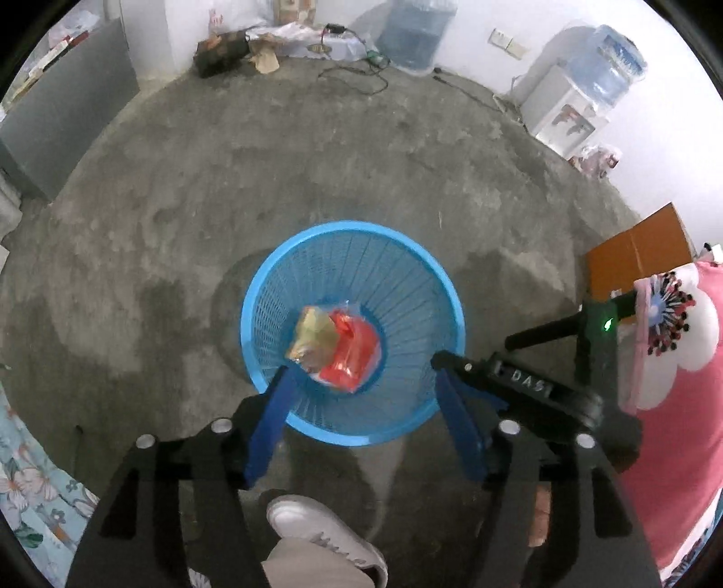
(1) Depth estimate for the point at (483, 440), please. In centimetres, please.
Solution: Roughly 7.1 centimetres from the viewpoint.
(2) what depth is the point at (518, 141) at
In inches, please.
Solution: 30.8 inches.
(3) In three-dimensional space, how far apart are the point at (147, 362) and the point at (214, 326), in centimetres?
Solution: About 15.2 centimetres, straight-line.
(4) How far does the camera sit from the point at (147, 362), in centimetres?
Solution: The camera is 37.1 centimetres from the point at (147, 362).
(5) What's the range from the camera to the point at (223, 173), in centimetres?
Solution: Roughly 50.1 centimetres from the viewpoint.
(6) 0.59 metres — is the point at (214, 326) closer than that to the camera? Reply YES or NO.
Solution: YES.
